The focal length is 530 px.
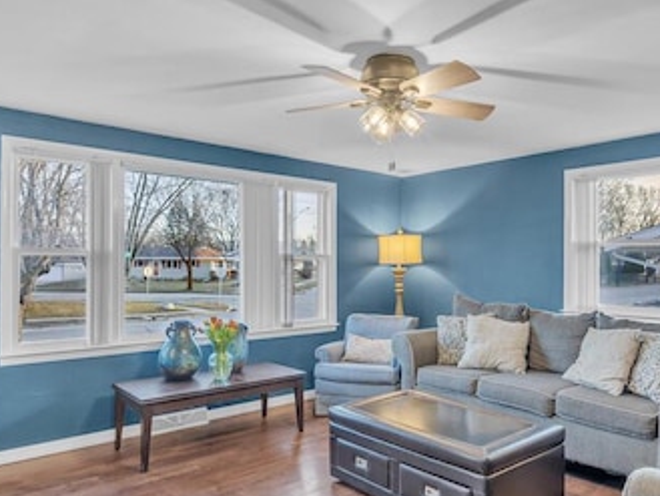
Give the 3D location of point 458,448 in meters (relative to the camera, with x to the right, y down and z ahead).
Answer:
(0.63, 0.97, 2.49)

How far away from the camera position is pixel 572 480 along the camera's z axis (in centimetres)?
314

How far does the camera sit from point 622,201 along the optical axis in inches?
171

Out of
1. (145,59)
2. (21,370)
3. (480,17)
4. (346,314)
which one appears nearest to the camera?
(480,17)

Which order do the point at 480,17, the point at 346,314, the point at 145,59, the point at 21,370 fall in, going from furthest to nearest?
the point at 346,314 > the point at 21,370 > the point at 145,59 > the point at 480,17

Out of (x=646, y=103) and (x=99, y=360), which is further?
(x=99, y=360)

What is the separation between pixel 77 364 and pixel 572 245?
4099 millimetres

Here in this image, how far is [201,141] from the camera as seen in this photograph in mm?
4693

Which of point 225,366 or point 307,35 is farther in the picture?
point 225,366

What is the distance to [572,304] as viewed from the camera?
14.9 feet

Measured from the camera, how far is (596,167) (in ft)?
14.4

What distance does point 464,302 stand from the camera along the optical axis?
4743mm

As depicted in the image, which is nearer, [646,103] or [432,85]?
[432,85]

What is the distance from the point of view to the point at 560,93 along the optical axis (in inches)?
124

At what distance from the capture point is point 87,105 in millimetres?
3766

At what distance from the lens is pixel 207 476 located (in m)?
3.38

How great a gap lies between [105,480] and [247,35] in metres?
2.73

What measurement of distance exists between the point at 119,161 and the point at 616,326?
390 centimetres

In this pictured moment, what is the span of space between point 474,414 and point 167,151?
3149 millimetres

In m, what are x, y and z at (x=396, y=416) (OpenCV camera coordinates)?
(0.39, 0.97, 3.01)

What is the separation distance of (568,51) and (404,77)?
0.84 meters

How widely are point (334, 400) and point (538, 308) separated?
2064 millimetres

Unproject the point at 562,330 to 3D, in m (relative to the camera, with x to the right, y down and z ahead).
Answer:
(1.80, 0.63, 3.91)
